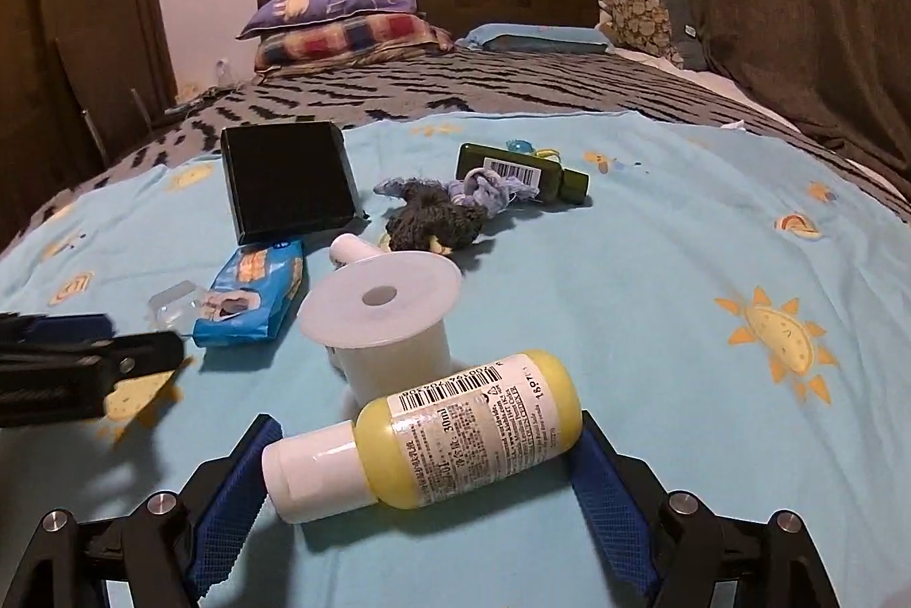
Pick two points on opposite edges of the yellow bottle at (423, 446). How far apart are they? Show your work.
True span ≈ 2.9 cm
Edges: (405, 390), (441, 499)
Apparent span = √((441 − 405)² + (499 − 390)²) = 115 px
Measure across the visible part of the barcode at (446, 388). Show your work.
True span ≈ 2.6 cm
Edges: (399, 404), (498, 372)
Apparent span = √((498 − 399)² + (404 − 372)²) = 104 px
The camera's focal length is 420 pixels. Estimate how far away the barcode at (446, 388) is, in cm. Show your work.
Distance from the camera = focal length × true span ÷ apparent span = 420 × 2.6 ÷ 104 = 10.5 cm
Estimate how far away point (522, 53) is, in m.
1.18
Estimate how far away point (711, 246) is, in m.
0.18
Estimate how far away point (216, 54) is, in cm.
151.6
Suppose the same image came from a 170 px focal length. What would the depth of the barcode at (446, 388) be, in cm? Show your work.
Distance from the camera = focal length × true span ÷ apparent span = 170 × 2.6 ÷ 104 = 4.2 cm
